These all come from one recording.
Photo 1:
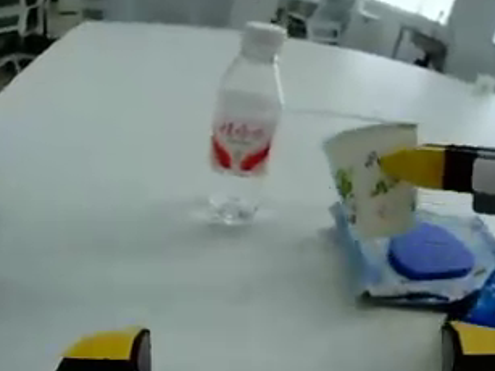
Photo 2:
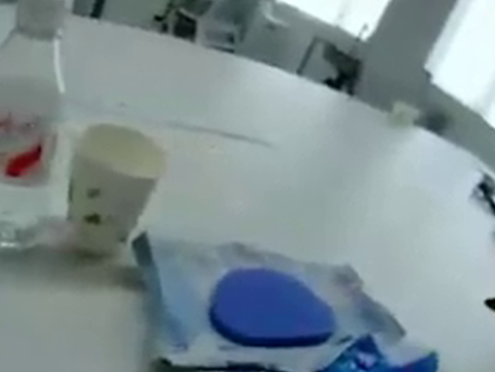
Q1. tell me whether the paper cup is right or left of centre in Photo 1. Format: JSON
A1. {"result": "right"}

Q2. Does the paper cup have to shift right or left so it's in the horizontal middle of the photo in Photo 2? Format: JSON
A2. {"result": "right"}

